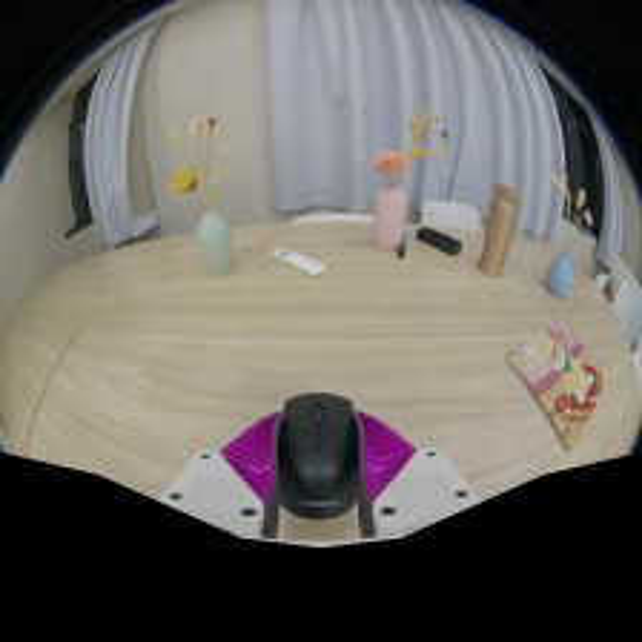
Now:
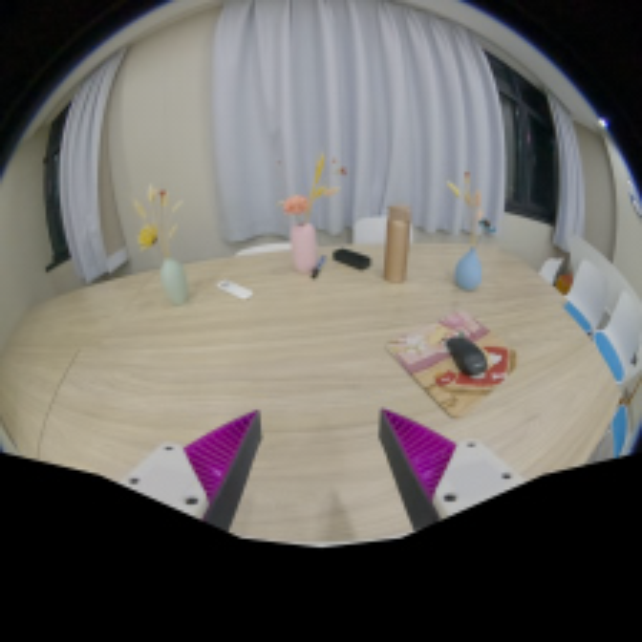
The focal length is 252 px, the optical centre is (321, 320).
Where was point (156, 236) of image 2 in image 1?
[195, 180]
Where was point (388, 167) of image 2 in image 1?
[459, 150]
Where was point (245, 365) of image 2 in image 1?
[327, 374]
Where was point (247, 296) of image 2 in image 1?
[318, 271]
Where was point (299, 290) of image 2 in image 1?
[385, 271]
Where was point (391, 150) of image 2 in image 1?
[463, 133]
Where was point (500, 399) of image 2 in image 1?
[594, 426]
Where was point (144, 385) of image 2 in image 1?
[162, 390]
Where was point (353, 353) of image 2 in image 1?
[475, 366]
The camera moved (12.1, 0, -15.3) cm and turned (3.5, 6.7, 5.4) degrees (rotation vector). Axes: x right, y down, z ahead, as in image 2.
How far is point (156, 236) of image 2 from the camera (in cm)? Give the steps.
In image 1: (195, 180)
Lens distortion: too large to triangulate
Depth by eye ≈ 50.9 cm
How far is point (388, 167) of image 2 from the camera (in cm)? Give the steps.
In image 1: (459, 150)
Lens distortion: too large to triangulate
Depth by eye ≈ 108.6 cm
